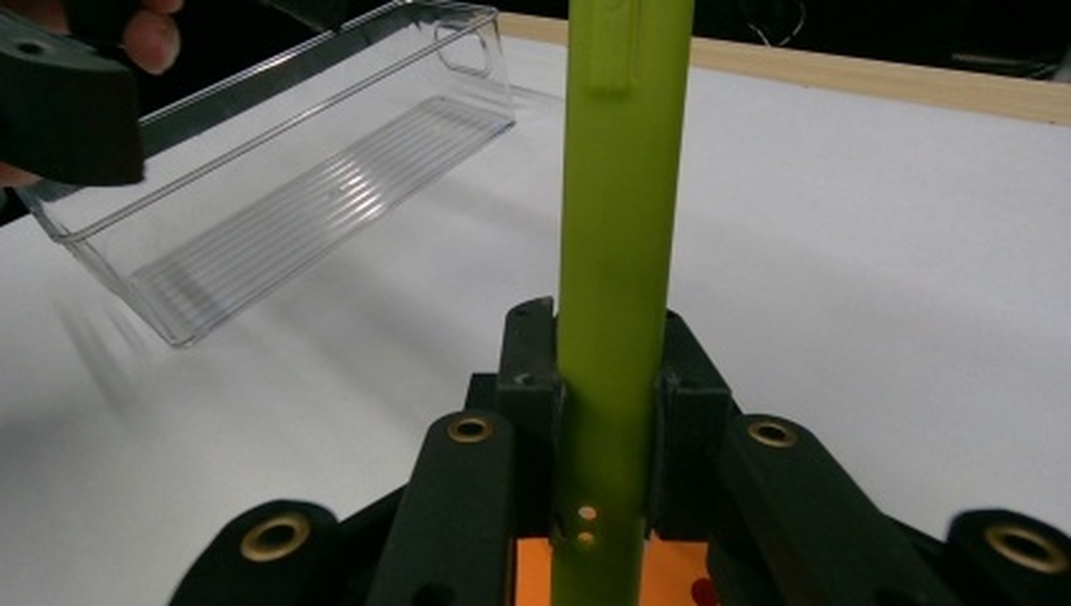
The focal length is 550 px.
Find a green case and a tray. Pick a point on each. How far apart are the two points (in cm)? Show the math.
Green case: pixel (625, 190), depth ≈ 7.0 cm
Tray: pixel (291, 162), depth ≈ 37.0 cm
Gap across the image ≈ 19.3 cm
Depth gap = 37.0 - 7.0 = 30.0 cm
Straight-line distance = √(gap across the image² + depth gap²) = √(19.3² + 30.0²) = 35.7 cm
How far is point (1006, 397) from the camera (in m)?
0.184
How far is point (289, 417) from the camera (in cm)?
23.1
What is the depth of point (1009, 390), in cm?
18.5
